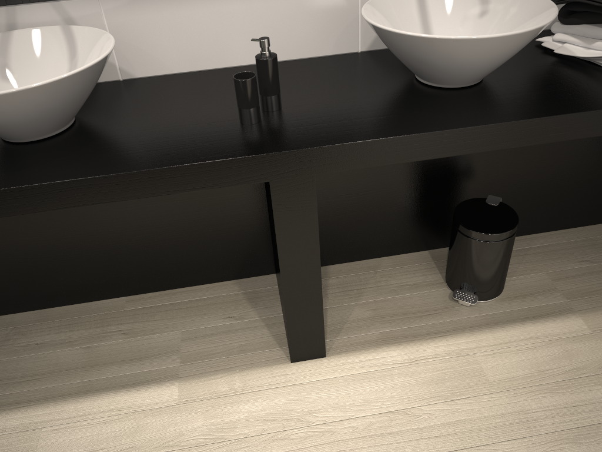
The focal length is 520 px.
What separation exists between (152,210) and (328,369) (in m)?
0.86

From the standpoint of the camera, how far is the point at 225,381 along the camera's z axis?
179 centimetres

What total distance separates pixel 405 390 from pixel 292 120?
3.13 ft

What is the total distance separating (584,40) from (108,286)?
196cm

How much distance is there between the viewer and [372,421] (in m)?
1.63

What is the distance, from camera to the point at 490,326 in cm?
191

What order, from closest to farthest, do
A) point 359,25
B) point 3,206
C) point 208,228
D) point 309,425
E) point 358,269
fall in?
point 3,206 → point 309,425 → point 359,25 → point 208,228 → point 358,269

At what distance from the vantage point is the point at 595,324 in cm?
189

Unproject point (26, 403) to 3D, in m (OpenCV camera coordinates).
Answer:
(-0.93, 0.66, 1.77)

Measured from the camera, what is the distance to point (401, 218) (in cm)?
215

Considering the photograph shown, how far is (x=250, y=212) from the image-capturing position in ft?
6.61

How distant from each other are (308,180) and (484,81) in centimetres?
67

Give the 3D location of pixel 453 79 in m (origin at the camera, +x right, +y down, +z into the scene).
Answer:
(0.45, -0.38, 1.53)

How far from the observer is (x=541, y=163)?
82.5 inches

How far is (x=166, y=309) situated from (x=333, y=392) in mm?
770

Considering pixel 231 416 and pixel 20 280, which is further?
pixel 20 280

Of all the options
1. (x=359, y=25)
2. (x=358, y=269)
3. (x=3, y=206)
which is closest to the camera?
(x=3, y=206)

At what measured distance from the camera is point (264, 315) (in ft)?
6.65

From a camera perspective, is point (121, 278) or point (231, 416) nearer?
point (231, 416)

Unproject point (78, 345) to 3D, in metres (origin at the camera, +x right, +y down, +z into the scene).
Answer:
(-0.84, 0.52, 1.96)

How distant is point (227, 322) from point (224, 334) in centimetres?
6

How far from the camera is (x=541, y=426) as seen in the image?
5.20ft
